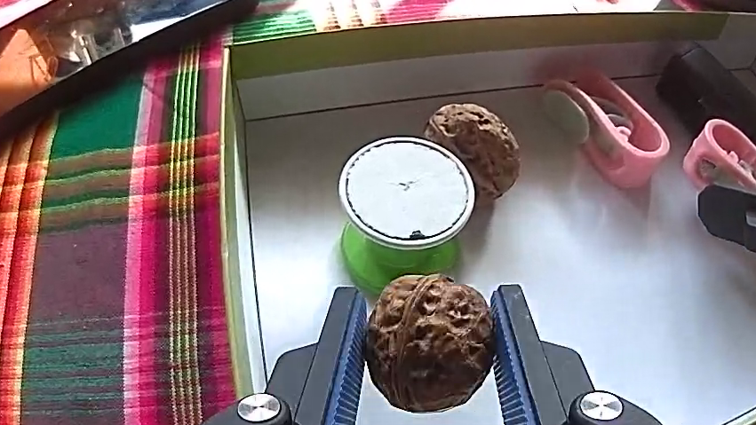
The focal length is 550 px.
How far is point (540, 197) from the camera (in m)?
0.179
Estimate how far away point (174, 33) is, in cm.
21.0
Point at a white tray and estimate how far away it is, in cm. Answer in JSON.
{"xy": [604, 288], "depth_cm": 15.9}
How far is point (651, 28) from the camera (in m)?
0.202
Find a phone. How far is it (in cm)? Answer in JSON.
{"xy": [93, 35], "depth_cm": 20.0}
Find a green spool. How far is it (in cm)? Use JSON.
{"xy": [407, 208], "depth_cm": 13.3}
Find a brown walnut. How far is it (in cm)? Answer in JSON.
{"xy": [431, 343], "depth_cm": 10.3}
